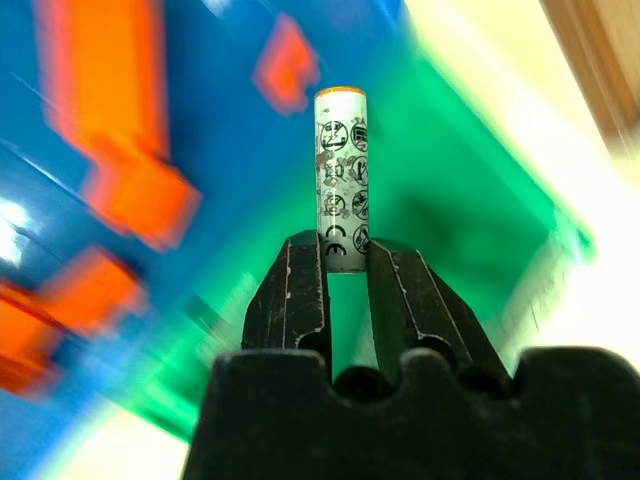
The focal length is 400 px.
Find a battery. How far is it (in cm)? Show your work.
Position in the image: (341, 105)
Edges: (340, 86), (344, 271)
Size in the image = sqrt((344 - 340)^2 + (271 - 86)^2) = 185 px
Real size: about 4.9 cm
Depth = focal length * real size / size in the image = 400 * 4.9 / 185 = 10.6 cm
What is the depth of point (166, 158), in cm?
16.7
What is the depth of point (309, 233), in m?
0.105
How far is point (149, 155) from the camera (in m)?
0.150
